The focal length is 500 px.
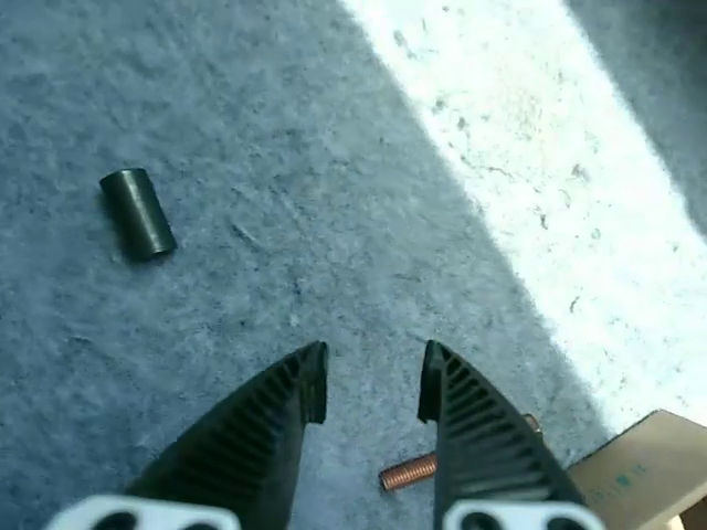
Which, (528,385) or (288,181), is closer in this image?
(288,181)

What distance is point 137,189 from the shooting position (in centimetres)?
19.3

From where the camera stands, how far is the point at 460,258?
230 millimetres

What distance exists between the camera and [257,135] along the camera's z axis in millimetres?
213

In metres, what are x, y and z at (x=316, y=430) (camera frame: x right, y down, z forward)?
(-0.022, 0.072, 0.220)

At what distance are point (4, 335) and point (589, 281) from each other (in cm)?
25.6

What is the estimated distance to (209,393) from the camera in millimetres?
212

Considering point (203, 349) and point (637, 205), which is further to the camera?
point (637, 205)

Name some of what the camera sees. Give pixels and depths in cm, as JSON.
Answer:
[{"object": "copper bolt", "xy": [411, 474], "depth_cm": 22.1}, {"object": "box", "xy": [652, 465], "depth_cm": 21.6}, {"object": "black sleeve", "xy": [138, 213], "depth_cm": 19.2}]

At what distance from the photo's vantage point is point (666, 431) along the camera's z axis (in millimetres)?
232

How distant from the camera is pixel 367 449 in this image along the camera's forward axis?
0.224m

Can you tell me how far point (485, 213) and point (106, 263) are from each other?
0.165 meters

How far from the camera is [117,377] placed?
8.08 inches

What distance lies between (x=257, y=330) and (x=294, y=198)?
0.059 metres

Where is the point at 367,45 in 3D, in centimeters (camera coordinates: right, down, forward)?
(0.0, -9.7, 22.0)

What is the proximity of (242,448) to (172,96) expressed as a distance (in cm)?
16.7

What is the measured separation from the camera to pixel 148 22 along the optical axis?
204 millimetres
